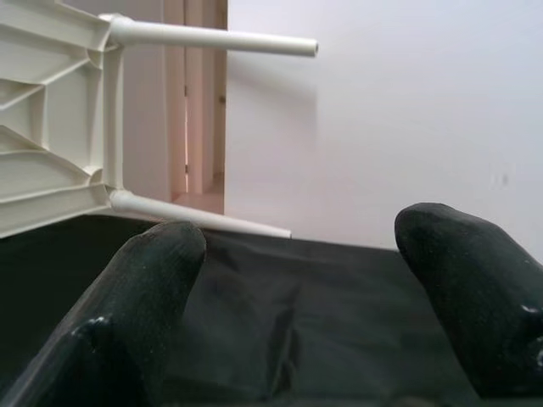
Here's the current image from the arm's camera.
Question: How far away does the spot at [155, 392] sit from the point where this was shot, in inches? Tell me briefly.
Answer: Roughly 2.7 inches.

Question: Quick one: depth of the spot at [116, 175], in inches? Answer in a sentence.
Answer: I'd say 27.3 inches.

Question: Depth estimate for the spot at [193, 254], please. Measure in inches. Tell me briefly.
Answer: 3.7 inches, roughly.

